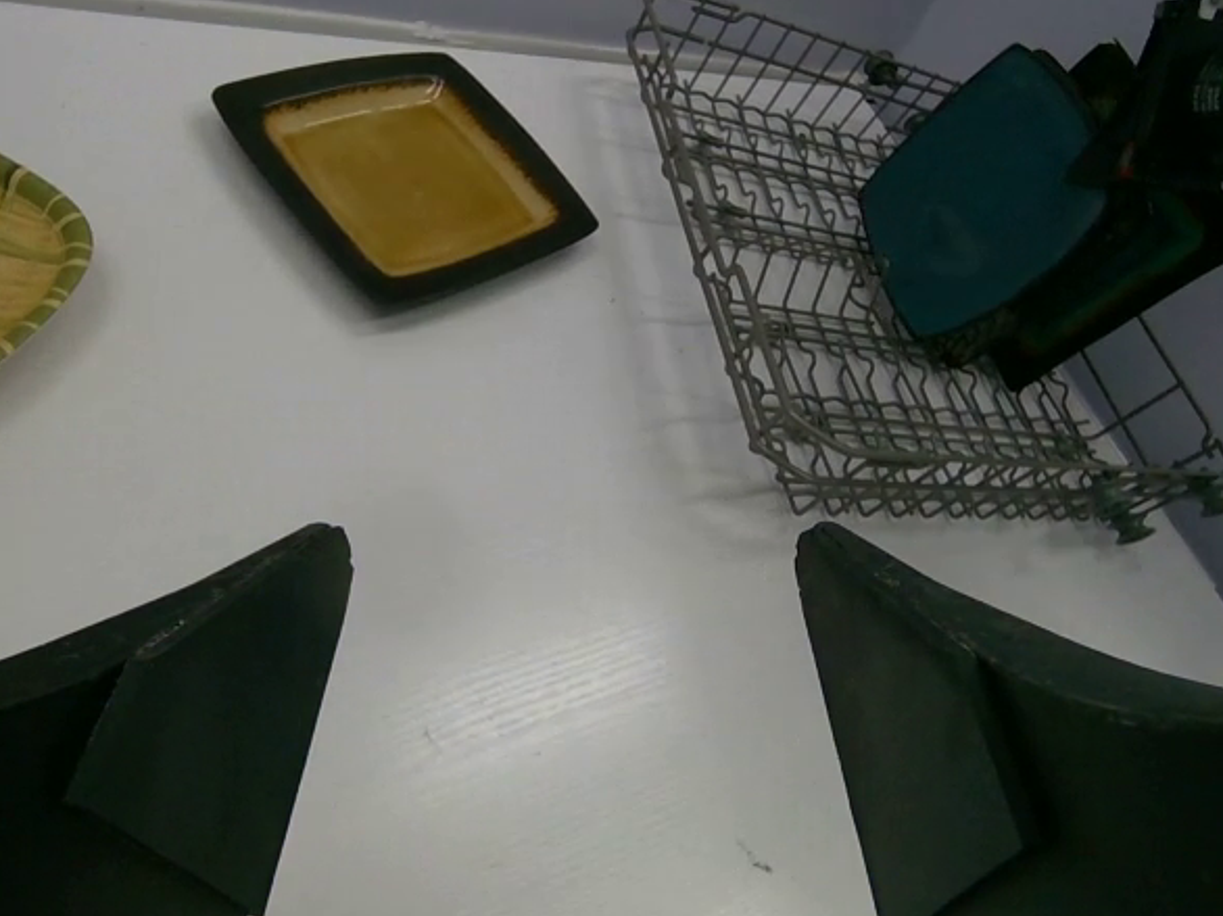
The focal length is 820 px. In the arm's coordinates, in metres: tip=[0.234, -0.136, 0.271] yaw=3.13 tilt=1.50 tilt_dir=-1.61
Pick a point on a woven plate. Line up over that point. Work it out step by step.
Woven plate: pixel (11, 240)
Going straight down, the gripper lands at: (364, 804)
Error right in the picture ≈ -0.216 m
Error up in the picture ≈ 0.241 m
Picture right, in the arm's axes = (cos(yaw), sin(yaw)) = (cos(3.13), sin(3.13)) = (-1.000, 0.012)
Picture up, in the arm's axes = (-sin(yaw), cos(yaw)) = (-0.012, -1.000)
Move = error right · picture right + error up · picture up = -0.216 · (-1.000, 0.012) + 0.241 · (-0.012, -1.000) = (0.213, -0.244) m
Goal = tip + move = (0.234, -0.136) + (0.213, -0.244) = (0.447, -0.380) m
Distance to move = √(0.213² + (-0.244)²) = 0.324 m
Lined up before moving (within 0.02 m)? 0.324 ≥ 0.02, so no
